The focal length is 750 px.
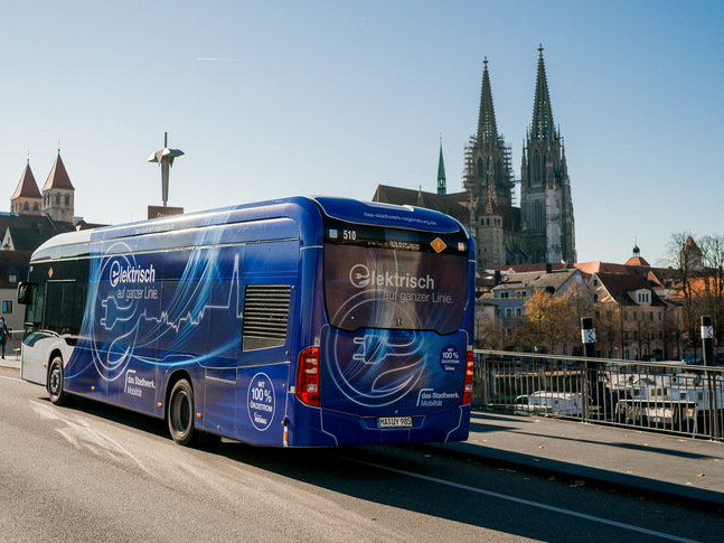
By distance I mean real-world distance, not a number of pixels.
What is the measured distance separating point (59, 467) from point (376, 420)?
381cm

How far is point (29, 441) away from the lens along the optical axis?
1063 cm

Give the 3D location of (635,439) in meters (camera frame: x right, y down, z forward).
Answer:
(4.34, 2.67, 11.86)

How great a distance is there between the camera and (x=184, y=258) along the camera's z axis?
11186mm

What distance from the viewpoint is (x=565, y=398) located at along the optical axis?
1436cm

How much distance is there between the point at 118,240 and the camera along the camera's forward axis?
13.4 meters

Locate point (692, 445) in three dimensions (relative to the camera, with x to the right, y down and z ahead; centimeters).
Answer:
(503, 264, 1135)

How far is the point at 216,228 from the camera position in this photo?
10456mm

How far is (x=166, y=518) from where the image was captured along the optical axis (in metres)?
6.76

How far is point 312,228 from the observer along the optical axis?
28.1 ft

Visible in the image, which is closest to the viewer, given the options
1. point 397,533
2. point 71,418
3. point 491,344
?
point 397,533

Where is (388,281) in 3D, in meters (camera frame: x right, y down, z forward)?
(0.33, 0.12, 9.03)

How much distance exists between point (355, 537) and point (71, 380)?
10062 millimetres

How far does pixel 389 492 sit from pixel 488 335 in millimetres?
68610

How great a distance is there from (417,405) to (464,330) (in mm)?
1187

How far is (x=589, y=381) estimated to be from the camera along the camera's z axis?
543 inches

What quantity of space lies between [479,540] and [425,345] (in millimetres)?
3239

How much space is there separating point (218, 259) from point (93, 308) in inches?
192

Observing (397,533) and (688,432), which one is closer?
(397,533)

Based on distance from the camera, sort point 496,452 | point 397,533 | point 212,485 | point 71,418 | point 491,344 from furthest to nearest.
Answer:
point 491,344
point 71,418
point 496,452
point 212,485
point 397,533

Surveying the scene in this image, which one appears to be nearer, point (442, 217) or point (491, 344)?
point (442, 217)

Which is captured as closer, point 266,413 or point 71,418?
point 266,413

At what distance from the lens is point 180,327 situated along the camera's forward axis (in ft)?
36.0
